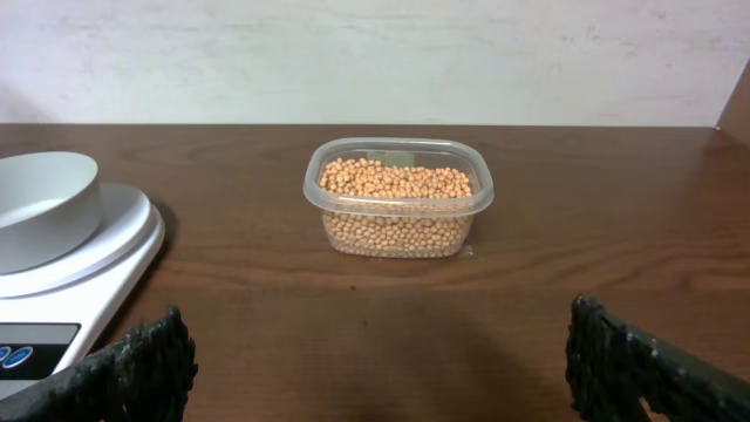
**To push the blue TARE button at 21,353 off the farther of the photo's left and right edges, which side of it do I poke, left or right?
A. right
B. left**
B. left

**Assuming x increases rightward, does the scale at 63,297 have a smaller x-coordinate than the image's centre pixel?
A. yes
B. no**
A. yes

